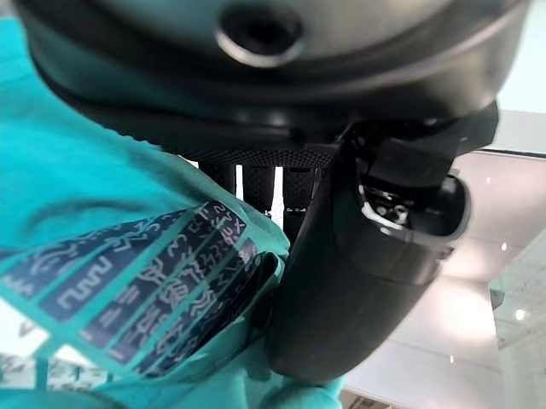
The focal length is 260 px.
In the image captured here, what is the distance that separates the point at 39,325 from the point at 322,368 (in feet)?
0.241

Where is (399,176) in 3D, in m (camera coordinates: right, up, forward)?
(0.027, 0.009, 0.062)

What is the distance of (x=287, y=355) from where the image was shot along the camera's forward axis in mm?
76

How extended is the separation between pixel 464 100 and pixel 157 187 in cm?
8.6

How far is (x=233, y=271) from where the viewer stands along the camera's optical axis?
0.084 m

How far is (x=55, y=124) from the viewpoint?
3.29 inches

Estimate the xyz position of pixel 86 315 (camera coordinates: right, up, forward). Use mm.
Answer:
(-51, -26, 66)

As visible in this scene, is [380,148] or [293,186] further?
[293,186]

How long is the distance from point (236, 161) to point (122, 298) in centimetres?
5.0

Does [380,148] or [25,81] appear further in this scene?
[25,81]

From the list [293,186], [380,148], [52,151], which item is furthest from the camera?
[293,186]

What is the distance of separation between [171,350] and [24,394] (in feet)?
0.111

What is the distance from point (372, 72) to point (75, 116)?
0.094m

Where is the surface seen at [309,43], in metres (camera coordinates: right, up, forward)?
(0.004, 0.029, 0.043)

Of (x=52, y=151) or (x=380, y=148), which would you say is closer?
(x=380, y=148)

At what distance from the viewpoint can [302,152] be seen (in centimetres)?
7.6

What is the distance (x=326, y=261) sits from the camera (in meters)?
0.062

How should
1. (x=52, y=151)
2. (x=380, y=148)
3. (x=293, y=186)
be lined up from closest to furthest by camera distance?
(x=380, y=148), (x=52, y=151), (x=293, y=186)

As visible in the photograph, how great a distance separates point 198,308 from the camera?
0.081 m

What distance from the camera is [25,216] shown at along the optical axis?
74 mm

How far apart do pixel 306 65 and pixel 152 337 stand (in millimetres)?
80

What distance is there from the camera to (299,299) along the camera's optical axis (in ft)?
0.233

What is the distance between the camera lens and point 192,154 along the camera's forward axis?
0.077 meters
